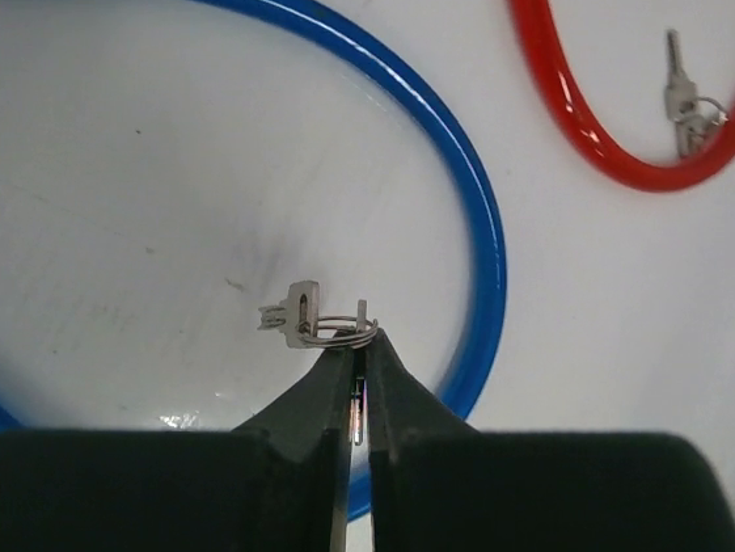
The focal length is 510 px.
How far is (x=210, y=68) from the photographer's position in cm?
15.3

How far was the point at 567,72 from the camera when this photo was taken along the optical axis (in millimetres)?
198

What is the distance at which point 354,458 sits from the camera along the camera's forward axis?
0.192 metres

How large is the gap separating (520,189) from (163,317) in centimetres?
14.4

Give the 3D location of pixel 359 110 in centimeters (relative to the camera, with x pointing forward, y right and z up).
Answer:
(17.5, -0.3, 5.7)

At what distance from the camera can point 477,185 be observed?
18.7 centimetres

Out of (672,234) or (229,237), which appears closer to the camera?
(229,237)

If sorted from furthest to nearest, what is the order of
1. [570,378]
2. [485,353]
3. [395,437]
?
[570,378] > [485,353] > [395,437]

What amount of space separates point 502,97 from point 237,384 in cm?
14.6

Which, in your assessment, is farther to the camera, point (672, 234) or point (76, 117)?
point (672, 234)

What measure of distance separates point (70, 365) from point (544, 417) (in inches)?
7.56

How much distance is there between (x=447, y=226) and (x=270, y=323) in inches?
3.04

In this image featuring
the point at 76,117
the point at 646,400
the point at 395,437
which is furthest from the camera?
the point at 646,400

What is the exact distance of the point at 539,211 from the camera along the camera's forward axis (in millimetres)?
214

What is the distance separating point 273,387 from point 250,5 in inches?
4.75

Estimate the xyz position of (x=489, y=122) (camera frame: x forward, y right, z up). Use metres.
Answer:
(0.197, 0.047, 0.060)

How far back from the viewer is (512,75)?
19.8cm

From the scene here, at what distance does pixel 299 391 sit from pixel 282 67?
0.111 m

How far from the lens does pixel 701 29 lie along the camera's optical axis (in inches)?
9.42

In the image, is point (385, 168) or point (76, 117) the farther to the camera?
point (385, 168)

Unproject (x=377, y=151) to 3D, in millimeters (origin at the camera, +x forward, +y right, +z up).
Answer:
(180, 4, 44)

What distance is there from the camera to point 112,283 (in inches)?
5.93

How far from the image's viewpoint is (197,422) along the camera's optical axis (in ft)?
0.548
